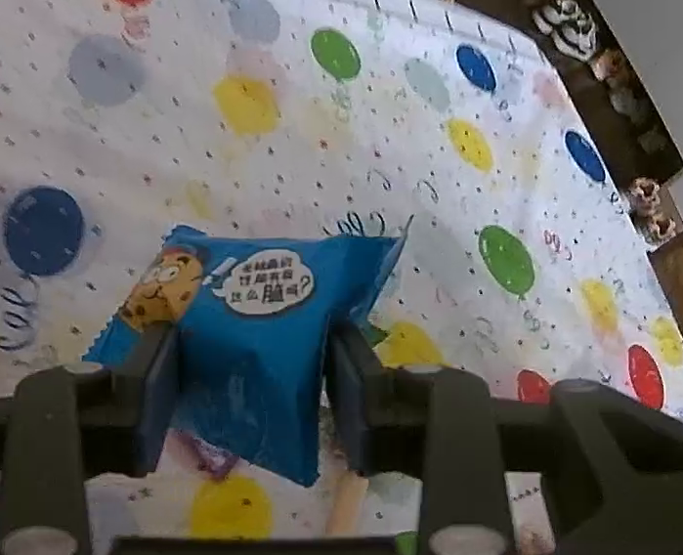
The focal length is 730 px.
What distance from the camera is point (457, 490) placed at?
0.075m

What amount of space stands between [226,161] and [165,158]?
0.035 meters

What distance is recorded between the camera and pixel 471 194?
1.601ft

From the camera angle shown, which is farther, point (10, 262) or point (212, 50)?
point (212, 50)

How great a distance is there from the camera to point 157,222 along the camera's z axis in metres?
0.350

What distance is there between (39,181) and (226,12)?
191mm

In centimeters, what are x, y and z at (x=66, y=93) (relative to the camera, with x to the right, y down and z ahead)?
(-14.4, -9.5, 35.5)

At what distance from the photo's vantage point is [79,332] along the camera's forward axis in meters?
0.303

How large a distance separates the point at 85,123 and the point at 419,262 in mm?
206

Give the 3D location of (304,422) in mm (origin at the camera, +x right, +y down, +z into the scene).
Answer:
(-7, 28, 138)

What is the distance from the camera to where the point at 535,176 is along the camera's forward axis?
54.2 centimetres

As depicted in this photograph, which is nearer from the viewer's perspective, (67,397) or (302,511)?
(67,397)

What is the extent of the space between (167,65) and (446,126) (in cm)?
20.8

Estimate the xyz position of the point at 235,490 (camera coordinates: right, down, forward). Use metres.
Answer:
(-0.044, 0.094, 0.308)

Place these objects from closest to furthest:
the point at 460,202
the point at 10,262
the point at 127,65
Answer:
the point at 10,262 → the point at 127,65 → the point at 460,202

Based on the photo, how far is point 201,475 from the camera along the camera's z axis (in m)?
0.303

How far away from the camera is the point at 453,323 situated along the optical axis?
16.60 inches

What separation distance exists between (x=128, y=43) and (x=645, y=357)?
16.41 inches

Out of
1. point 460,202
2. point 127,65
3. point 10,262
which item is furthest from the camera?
point 460,202

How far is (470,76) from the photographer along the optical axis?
56.0 centimetres

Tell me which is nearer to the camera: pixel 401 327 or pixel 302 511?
pixel 302 511

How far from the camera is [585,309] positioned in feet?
1.629

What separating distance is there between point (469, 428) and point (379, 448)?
0.066 ft
